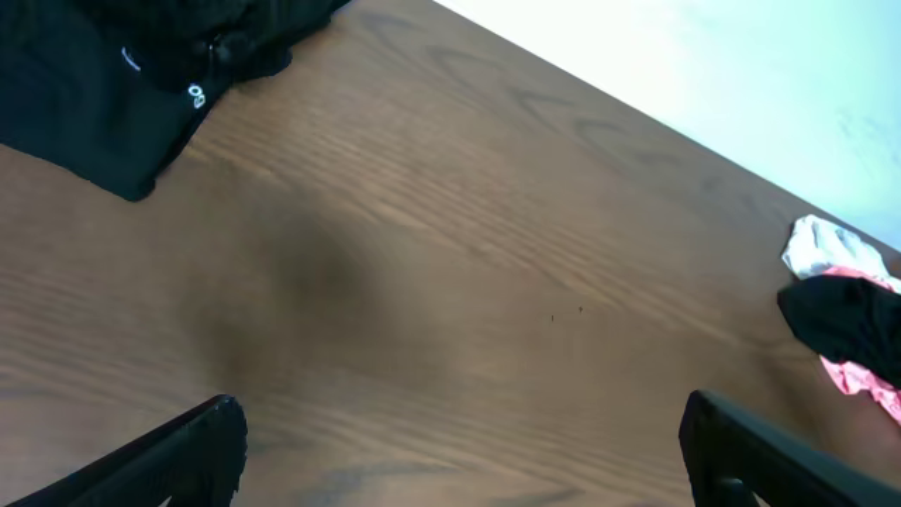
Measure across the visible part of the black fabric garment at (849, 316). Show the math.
True size: about 11.6 cm
Edges: (831, 361), (864, 280)
Size in the image = sqrt((864 - 831)^2 + (361 - 280)^2) = 87 px
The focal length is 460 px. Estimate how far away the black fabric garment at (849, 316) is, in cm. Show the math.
Depth = focal length * true size / size in the image = 460 * 11.6 / 87 = 61.3 cm
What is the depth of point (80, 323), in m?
0.271
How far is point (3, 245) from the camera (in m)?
0.270
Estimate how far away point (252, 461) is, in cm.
27.8
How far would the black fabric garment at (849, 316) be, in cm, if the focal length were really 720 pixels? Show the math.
Depth = focal length * true size / size in the image = 720 * 11.6 / 87 = 96.0 cm
